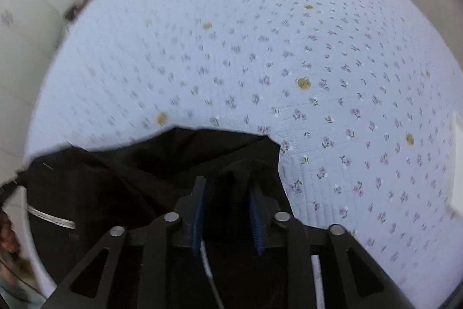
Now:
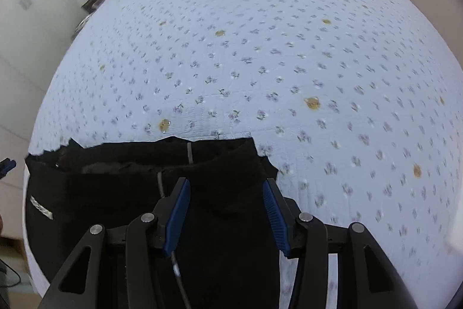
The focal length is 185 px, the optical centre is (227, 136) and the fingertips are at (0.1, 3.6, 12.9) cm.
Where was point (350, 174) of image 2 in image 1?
[346, 146]
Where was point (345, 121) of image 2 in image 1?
[336, 98]
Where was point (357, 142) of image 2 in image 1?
[349, 116]
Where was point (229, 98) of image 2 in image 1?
[223, 85]
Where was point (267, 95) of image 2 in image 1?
[260, 80]
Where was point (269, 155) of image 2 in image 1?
[268, 135]
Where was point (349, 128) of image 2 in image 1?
[340, 103]
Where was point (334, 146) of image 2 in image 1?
[328, 121]
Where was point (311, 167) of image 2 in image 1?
[309, 143]
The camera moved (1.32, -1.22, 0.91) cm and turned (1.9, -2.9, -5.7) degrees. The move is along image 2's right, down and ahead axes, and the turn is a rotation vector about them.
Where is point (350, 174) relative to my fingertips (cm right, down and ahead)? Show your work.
Same point in image 1: (346, 146)
Lens distortion: too large to triangulate
Depth ≈ 20.1 cm
Right of the camera ≈ 16.2 cm
Down from the camera ≈ 5.0 cm
From the fingertips = (right, down, depth) - fingertips = (16.2, 5.0, 20.1) - (0.1, 3.6, 12.9) = (16.1, 1.4, 7.2) cm
Between the fingers? no
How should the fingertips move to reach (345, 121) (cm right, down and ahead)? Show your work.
Same point in image 1: (336, 98)
Lens distortion: too large to triangulate
Depth ≈ 23.2 cm
Right of the camera ≈ 17.4 cm
Down from the camera ≈ -2.3 cm
From the fingertips = (right, down, depth) - fingertips = (17.4, -2.3, 23.2) - (0.1, 3.6, 12.9) = (17.3, -5.9, 10.3) cm
Between the fingers? no
